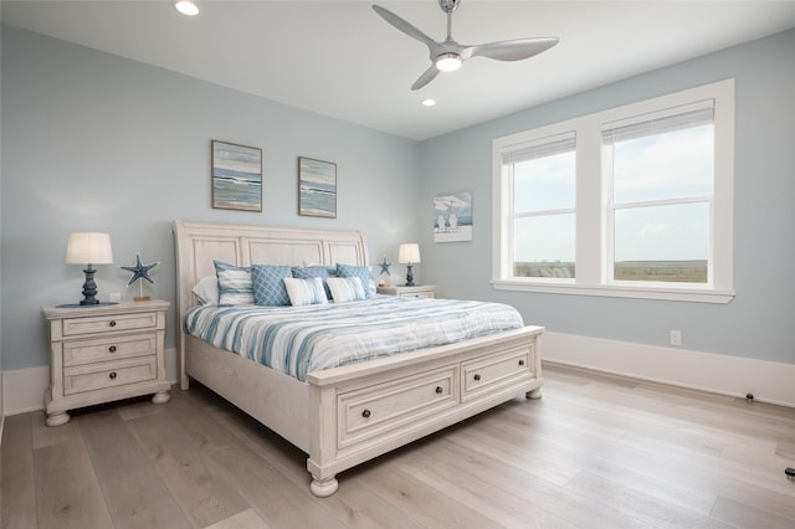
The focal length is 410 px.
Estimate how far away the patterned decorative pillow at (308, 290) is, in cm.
338.3
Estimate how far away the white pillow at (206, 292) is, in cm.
343.4
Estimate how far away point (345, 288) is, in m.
3.711
